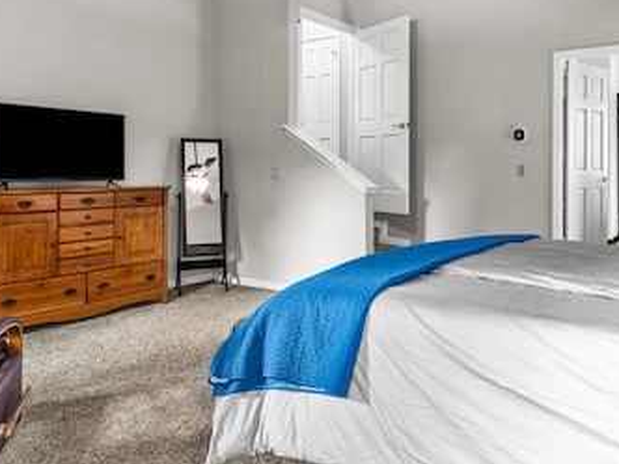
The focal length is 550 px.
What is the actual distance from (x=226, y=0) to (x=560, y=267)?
4468mm

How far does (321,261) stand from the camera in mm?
4890

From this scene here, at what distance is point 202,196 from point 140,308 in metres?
1.14

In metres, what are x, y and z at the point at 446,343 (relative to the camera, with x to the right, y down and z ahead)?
(0.42, 0.33, 1.63)

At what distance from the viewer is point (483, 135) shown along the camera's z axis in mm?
4786

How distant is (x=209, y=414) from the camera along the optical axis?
2.63 meters

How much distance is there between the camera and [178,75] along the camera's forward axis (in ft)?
17.4

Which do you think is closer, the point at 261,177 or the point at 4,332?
the point at 4,332

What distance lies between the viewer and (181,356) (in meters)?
3.47

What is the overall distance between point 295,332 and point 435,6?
4.16 meters

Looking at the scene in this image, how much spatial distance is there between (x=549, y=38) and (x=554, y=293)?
3.37 meters

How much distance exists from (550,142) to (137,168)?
362 centimetres

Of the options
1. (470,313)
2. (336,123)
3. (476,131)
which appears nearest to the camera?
(470,313)

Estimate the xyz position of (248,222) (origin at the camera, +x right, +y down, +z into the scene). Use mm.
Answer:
(-545, -111, 5378)

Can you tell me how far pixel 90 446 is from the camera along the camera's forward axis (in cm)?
244

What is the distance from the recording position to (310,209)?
493 cm

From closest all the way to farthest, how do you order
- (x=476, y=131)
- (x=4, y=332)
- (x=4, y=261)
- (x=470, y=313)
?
(x=470, y=313) → (x=4, y=332) → (x=4, y=261) → (x=476, y=131)

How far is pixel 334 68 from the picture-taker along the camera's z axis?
610cm

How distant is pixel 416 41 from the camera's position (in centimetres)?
514

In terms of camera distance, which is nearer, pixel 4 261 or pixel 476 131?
pixel 4 261

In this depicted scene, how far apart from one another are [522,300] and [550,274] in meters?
0.33

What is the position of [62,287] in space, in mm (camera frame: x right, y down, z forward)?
(-1694, 365, 4198)

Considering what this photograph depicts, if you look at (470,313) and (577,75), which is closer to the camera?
(470,313)
